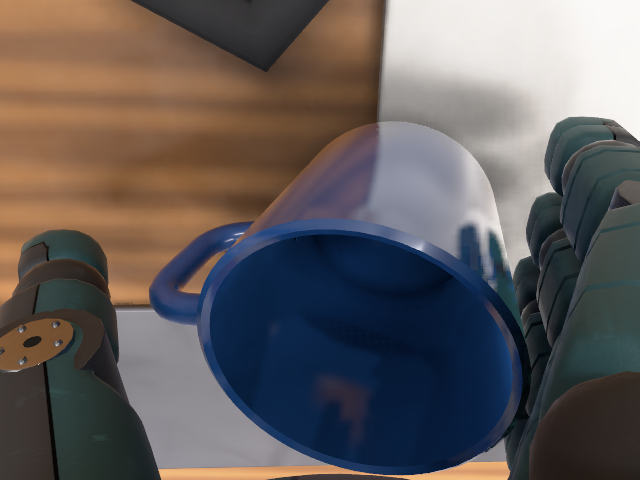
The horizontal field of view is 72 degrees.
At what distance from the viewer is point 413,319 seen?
0.191 m

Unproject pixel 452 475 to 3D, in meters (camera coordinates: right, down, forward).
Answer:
(0.096, 0.170, 0.316)

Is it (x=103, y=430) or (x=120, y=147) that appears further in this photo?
(x=120, y=147)

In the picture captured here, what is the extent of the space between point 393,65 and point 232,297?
0.106 meters

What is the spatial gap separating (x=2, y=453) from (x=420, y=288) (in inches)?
6.46

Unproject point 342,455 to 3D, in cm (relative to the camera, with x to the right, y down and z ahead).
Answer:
(0.7, 6.9, 14.0)

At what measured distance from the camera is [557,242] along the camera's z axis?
0.437 ft

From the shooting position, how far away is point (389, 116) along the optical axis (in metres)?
0.178

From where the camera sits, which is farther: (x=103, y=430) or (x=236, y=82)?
(x=236, y=82)

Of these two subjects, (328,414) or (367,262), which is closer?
(328,414)

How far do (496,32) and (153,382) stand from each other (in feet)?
0.810

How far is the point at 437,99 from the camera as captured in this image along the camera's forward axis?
0.574ft

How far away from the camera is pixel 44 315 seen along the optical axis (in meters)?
0.119

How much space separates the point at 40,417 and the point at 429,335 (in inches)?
5.27

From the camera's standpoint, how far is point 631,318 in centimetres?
5.5

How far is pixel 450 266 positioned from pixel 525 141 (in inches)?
4.64

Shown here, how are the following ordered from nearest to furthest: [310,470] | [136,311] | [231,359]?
[231,359], [136,311], [310,470]

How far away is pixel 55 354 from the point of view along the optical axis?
103 millimetres

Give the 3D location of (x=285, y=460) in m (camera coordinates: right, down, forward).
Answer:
(-0.023, 0.149, 0.296)

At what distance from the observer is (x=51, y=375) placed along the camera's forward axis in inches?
3.87

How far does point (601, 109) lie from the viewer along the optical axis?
178 millimetres

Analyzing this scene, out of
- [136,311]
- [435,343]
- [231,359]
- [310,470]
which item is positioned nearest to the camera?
[231,359]

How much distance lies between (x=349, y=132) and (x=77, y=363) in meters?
0.123
